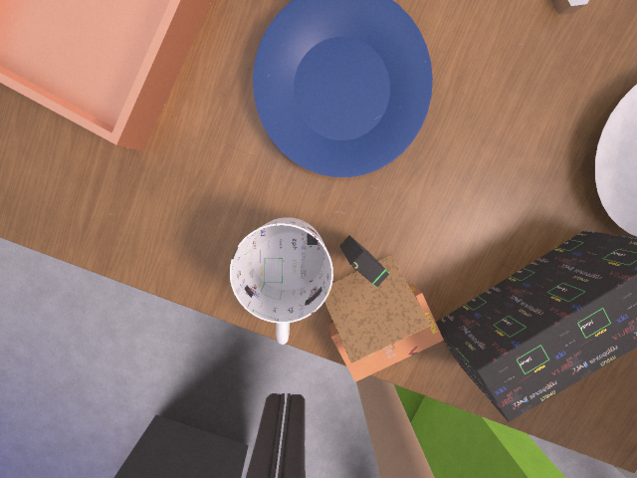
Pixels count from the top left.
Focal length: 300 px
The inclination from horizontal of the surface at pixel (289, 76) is 26°.
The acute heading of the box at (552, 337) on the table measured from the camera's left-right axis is 33°.
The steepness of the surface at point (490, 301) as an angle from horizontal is 90°.
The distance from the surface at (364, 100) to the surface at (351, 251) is 14.6 cm.
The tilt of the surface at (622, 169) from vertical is 89°.
